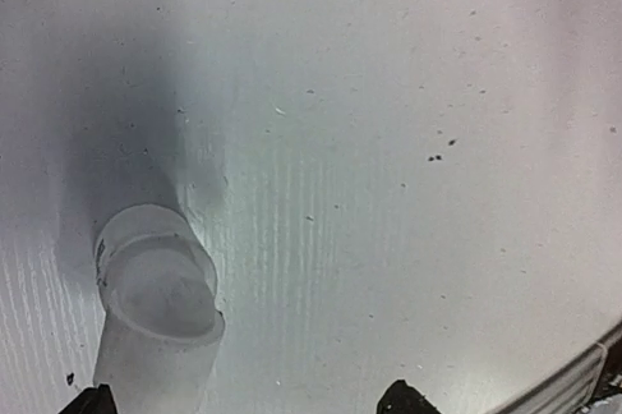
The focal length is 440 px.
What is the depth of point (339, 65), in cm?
16.2
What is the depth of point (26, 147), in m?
0.129
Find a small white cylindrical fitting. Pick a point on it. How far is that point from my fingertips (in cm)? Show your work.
Where the fingertips would meet: pixel (256, 409), depth: about 9.4 cm
Small white cylindrical fitting: pixel (165, 325), depth: about 10.7 cm
Ahead = object depth - fingertip depth = 10.7 - 9.4 = 1.3 cm
Right of the fingertips: about -2.3 cm
Down from the fingertips: about -1.7 cm
Straight-line distance = sqrt(ahead^2 + right^2 + down^2) = sqrt(1.3^2 + (-2.3)^2 + (-1.7)^2) = 3.1 cm
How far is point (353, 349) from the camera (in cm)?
20.6
